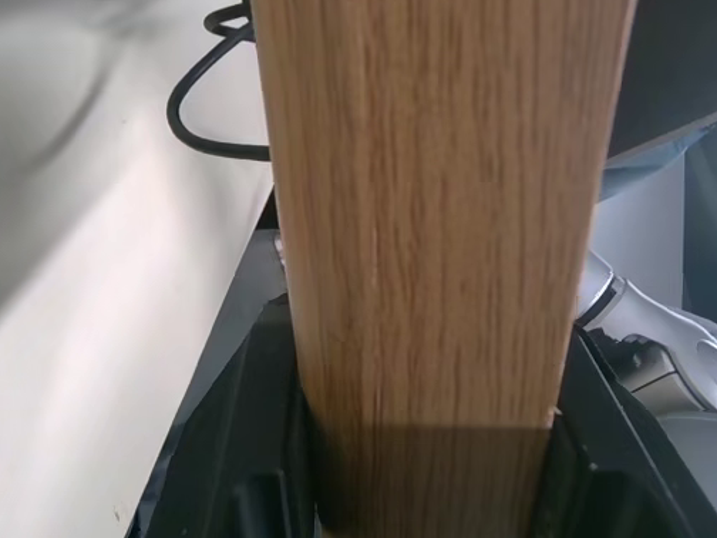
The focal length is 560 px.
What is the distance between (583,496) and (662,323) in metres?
0.265

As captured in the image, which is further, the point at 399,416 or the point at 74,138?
the point at 74,138

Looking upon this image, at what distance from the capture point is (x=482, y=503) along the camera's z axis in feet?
0.219

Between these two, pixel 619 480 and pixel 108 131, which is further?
pixel 108 131

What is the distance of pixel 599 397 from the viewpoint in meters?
0.066

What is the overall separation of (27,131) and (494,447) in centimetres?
18.9

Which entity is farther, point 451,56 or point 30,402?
point 30,402

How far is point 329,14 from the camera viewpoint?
0.047m

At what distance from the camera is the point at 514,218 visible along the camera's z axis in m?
0.052

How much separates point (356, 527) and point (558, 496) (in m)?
0.025

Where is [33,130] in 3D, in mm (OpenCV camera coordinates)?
(-112, -48, 188)

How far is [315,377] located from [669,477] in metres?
0.039

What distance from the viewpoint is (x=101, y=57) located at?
23.2 centimetres

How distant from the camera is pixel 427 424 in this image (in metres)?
0.061

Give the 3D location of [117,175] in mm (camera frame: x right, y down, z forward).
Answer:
(-103, -40, 236)

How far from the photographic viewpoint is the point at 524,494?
0.218 ft

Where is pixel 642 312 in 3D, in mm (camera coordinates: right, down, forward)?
(148, 23, 293)

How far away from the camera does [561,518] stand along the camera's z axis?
6.2cm

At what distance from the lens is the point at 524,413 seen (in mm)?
61

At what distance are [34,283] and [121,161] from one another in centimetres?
7.7
